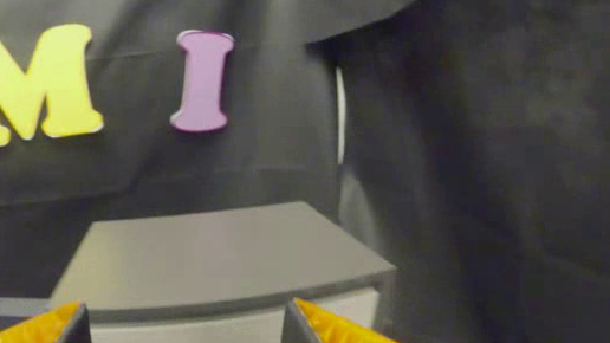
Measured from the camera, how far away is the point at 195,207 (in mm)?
978

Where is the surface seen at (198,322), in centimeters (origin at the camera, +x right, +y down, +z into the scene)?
(-10.2, 18.1, 36.3)

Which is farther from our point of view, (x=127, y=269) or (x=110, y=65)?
(x=110, y=65)

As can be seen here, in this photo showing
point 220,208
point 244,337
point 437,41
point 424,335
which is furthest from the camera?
point 220,208

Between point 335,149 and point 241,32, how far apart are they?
41.9cm

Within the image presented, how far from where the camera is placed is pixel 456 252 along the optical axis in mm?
694

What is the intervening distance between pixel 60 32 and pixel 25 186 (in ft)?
1.480

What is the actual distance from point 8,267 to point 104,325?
0.737 m

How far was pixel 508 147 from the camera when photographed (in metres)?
0.555

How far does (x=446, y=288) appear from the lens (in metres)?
0.725

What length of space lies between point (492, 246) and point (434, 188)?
180 mm

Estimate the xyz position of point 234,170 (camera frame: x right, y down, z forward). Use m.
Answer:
(-0.181, -0.002, 0.999)

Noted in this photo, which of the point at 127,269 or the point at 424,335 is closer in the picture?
the point at 127,269

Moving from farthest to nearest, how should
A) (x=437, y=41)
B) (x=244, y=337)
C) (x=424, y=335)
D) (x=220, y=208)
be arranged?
(x=220, y=208)
(x=424, y=335)
(x=437, y=41)
(x=244, y=337)

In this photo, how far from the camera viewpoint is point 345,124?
99.7 centimetres

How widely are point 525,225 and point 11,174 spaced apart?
108.4 cm

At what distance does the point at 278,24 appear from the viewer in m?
0.943

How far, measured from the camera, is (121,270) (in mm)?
433

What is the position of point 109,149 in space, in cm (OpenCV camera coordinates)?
(-46.5, -6.2, 84.4)

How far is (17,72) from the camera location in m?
0.705

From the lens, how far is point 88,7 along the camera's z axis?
75.3cm

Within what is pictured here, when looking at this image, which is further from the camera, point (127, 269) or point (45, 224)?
point (45, 224)

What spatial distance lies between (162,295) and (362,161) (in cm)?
66.8
